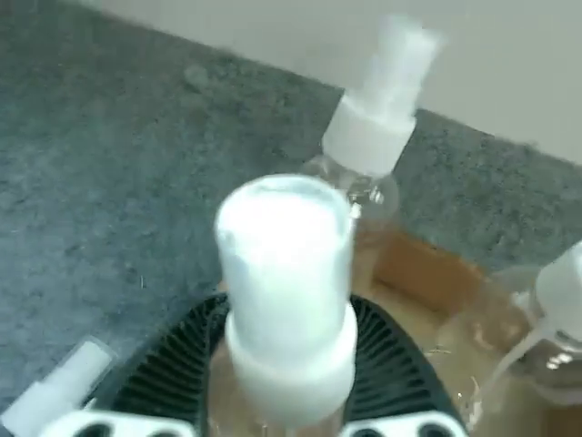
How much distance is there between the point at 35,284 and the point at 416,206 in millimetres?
209

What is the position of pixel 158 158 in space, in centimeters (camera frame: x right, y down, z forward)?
(-8.9, -3.7, 25.6)

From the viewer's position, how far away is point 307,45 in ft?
0.997

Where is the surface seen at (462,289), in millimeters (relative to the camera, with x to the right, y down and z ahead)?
(74, 33, 189)

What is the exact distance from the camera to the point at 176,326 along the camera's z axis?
0.095 meters

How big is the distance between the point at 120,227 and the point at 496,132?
25.6 cm

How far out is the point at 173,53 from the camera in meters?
0.324

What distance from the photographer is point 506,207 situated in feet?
0.838

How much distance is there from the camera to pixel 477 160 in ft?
0.914

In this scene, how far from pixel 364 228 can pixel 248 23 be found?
0.240 m

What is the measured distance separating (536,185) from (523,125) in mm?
44

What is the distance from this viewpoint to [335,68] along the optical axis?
30.8 cm

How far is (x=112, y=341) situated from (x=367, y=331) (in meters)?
0.136

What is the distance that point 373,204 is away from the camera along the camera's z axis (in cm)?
13.0

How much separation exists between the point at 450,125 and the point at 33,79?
30.0 cm

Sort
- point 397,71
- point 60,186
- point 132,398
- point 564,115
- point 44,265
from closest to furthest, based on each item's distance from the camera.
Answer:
point 132,398
point 397,71
point 44,265
point 60,186
point 564,115

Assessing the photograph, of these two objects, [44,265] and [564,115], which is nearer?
[44,265]

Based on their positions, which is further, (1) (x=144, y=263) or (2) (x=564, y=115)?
(2) (x=564, y=115)

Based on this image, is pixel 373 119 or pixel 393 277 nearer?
pixel 373 119

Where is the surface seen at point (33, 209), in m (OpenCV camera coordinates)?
(-0.147, -0.005, 0.226)

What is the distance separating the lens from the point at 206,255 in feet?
0.713

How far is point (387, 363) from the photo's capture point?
0.092 m

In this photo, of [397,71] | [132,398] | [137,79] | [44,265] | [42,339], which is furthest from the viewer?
[137,79]
